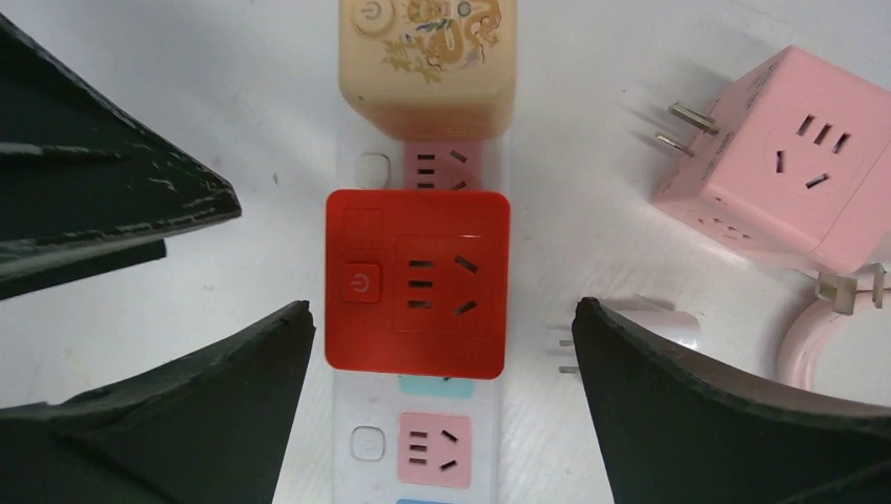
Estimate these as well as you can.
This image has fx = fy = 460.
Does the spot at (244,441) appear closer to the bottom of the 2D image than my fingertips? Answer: yes
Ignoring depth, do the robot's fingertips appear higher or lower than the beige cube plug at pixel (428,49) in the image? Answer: lower
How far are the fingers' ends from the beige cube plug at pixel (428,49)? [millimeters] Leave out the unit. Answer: 79
